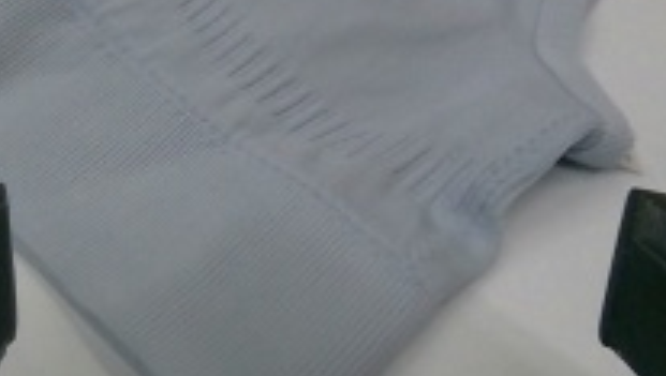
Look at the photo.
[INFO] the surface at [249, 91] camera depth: 191mm.
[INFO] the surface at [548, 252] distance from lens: 181mm.
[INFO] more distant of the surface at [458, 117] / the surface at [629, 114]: The surface at [629, 114].
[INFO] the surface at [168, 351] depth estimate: 141mm.
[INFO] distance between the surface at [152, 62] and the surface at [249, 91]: 28mm.
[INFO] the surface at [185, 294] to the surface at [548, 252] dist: 90mm.
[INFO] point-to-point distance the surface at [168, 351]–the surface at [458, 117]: 101mm.
